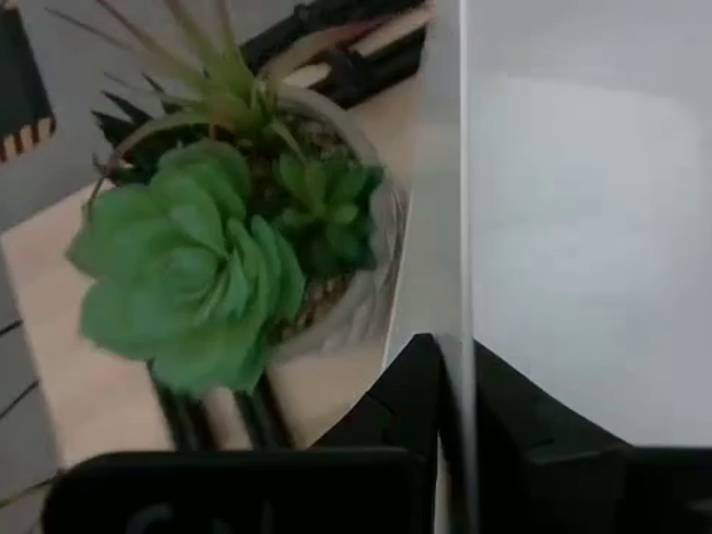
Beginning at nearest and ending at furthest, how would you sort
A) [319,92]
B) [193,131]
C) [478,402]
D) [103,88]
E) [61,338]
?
1. [478,402]
2. [193,131]
3. [319,92]
4. [61,338]
5. [103,88]

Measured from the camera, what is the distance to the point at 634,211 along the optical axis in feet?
0.562

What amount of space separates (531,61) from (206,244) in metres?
0.137

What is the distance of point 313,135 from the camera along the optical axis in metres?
0.224

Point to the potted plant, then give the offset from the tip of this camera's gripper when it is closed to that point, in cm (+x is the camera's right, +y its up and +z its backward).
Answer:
(218,254), offset (-7.2, 2.5, -8.3)

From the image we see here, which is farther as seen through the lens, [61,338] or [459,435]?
[61,338]

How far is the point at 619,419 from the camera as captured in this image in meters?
0.152

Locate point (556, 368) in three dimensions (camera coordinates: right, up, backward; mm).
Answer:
(68, -34, -156)

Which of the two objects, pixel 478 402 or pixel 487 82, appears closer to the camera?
pixel 478 402

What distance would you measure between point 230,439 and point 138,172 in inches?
8.40

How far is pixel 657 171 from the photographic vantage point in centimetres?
17.1

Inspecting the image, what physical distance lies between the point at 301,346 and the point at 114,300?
7.6cm

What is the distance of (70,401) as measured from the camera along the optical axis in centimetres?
38.4

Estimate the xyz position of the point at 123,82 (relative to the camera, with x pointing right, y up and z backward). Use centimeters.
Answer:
(-64.3, 51.4, -138.7)

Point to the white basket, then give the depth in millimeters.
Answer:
[656,223], 170 millimeters

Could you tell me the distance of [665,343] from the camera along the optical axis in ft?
0.527

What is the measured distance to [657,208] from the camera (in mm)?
171

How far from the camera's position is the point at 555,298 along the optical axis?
0.536ft

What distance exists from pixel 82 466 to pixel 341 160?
177mm
